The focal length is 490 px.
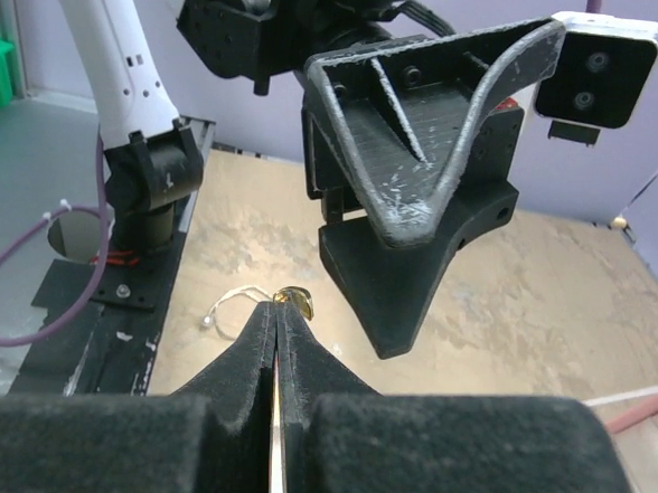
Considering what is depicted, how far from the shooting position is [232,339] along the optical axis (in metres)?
0.49

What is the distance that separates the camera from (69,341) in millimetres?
426

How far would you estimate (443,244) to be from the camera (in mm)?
211

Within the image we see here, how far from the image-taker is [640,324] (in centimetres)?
69.6

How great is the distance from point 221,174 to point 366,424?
2.250ft

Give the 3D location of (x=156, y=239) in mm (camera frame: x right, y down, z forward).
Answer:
(-188, -7, 512)

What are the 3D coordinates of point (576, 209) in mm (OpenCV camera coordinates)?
(442, -65, 917)

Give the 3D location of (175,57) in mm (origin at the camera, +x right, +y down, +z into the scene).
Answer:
(-225, -276, 696)

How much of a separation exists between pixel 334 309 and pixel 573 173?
0.54 metres

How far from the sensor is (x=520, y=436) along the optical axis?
0.03 metres

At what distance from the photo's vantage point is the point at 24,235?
0.49 metres

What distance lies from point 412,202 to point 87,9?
0.37 m

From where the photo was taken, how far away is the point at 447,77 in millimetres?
197

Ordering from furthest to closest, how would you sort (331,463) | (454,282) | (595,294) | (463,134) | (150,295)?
(595,294) > (454,282) > (150,295) > (463,134) > (331,463)

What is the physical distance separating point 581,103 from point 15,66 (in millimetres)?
721

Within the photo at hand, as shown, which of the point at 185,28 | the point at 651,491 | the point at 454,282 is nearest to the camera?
the point at 185,28

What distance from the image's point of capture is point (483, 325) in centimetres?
60.8

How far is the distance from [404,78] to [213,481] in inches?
7.00

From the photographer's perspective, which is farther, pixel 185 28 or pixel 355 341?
pixel 355 341

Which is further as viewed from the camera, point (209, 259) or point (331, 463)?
point (209, 259)

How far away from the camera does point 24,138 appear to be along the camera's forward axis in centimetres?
61.5

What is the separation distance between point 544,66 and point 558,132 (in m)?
0.06
